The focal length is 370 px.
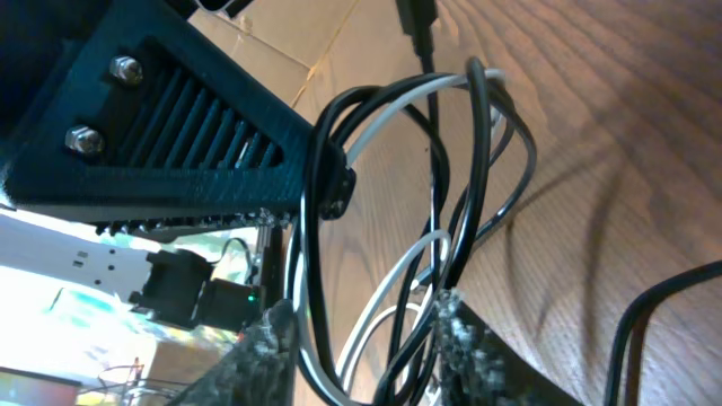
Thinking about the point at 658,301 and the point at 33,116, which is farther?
the point at 658,301

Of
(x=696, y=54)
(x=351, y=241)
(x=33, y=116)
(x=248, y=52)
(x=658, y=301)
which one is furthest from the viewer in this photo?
(x=248, y=52)

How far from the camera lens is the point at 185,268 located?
1.467ft

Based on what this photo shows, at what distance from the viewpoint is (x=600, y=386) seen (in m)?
0.148

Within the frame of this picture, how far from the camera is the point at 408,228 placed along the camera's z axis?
1.006 ft

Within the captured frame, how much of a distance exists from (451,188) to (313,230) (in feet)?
0.670

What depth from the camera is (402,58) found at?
0.454m

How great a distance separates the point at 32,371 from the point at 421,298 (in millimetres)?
1702

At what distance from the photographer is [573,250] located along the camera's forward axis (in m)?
0.179

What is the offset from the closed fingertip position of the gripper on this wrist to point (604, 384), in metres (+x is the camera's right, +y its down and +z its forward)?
(0.100, 0.040, 0.053)

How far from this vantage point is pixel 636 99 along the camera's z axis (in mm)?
180

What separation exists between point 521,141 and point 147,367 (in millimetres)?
1608

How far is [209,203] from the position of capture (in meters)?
0.086

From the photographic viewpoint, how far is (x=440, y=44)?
380mm

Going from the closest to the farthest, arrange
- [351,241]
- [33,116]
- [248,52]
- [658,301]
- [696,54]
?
[33,116] → [658,301] → [696,54] → [351,241] → [248,52]

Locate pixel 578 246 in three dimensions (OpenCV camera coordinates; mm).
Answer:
(108, 22, 178)

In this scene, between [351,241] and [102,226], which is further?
[351,241]

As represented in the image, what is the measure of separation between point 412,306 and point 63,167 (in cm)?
22.1

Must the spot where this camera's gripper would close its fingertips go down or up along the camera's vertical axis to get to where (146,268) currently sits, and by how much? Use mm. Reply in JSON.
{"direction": "down", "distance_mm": 43}

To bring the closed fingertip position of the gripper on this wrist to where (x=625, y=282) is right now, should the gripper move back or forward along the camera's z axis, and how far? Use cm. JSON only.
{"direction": "forward", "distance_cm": 6.0}

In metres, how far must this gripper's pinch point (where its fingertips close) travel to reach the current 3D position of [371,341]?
0.210

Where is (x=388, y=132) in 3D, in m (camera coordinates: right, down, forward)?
(0.034, -0.076, 0.405)

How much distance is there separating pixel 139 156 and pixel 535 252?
0.188 metres

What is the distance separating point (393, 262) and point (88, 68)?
0.254 meters

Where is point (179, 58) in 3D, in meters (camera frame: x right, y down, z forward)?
(-0.044, -0.035, 0.090)

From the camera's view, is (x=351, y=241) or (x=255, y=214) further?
(x=351, y=241)

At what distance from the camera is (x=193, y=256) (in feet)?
1.506
